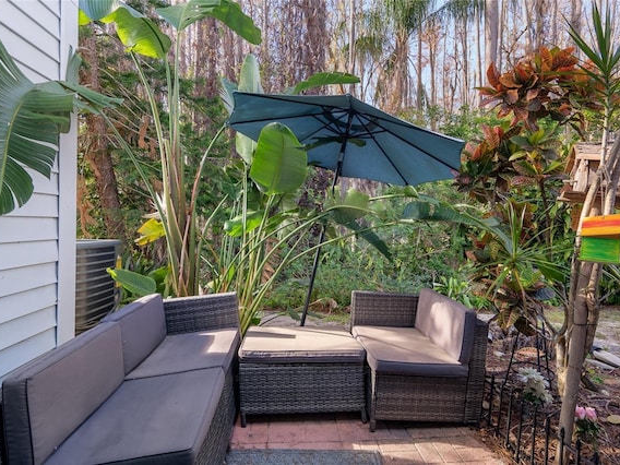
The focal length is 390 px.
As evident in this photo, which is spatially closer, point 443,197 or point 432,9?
point 443,197

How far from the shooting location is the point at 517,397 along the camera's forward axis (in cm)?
268

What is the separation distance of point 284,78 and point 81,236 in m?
3.94

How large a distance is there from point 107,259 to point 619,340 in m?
5.27

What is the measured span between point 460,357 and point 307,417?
3.45 feet

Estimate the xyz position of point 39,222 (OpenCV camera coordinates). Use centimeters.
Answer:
(-150, -6, 221)

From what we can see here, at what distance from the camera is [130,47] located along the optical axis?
2.83 m

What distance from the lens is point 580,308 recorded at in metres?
1.77

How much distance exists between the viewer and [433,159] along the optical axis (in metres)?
2.97

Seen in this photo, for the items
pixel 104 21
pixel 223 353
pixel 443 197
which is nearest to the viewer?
pixel 223 353

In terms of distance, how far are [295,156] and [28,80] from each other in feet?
4.58

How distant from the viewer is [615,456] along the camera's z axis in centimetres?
202

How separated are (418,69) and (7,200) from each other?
12022 mm

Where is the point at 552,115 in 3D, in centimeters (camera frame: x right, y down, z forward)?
(155, -75, 248)

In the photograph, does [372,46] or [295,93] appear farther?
[372,46]

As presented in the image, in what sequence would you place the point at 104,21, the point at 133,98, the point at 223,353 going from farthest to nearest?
1. the point at 133,98
2. the point at 104,21
3. the point at 223,353

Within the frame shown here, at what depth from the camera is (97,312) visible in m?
3.01

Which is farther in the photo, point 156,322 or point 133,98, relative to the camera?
point 133,98

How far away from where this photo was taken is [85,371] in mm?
1554

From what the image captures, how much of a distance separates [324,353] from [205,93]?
4.81 m

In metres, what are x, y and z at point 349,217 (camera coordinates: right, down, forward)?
(0.29, -0.11, 2.83)

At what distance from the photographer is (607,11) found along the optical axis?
1.52 m

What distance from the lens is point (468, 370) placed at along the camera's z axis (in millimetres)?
2374
